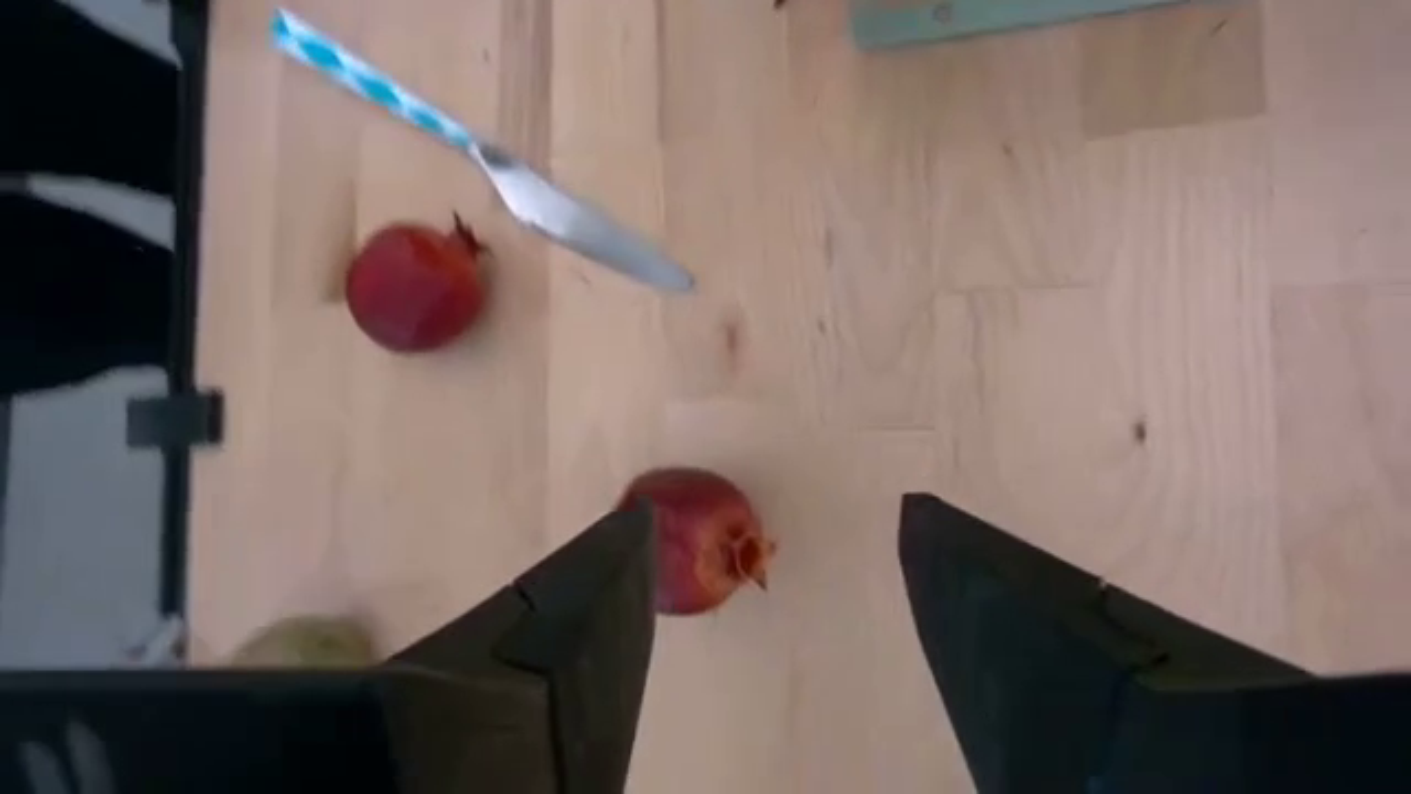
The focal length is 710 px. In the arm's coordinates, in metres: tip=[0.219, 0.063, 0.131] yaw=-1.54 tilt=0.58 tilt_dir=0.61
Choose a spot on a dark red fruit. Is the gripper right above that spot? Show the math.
Dark red fruit: at (693, 534)
Spot straight below the gripper: (877, 501)
Gap right in the picture ≈ -0.047 m
Gap up in the picture ≈ -0.010 m
Picture right, in the arm's axes = (cos(yaw), sin(yaw)) = (cos(-1.54), sin(-1.54)) = (0.031, -1.000)
Picture up, in the arm's axes = (-sin(yaw), cos(yaw)) = (1.000, 0.031)
Move = gap right × picture right + gap up × picture up = -0.047 × (0.031, -1.000) + (-0.010) × (1.000, 0.031) = (-0.011, 0.047) m
Target = tip + move = (0.219, 0.063) + (-0.011, 0.047) = (0.208, 0.110) m
Length of the move = √((-0.011)² + 0.047²) = 0.048 m
Lined up (within 0.02 m)? 0.048 ≥ 0.02, so no
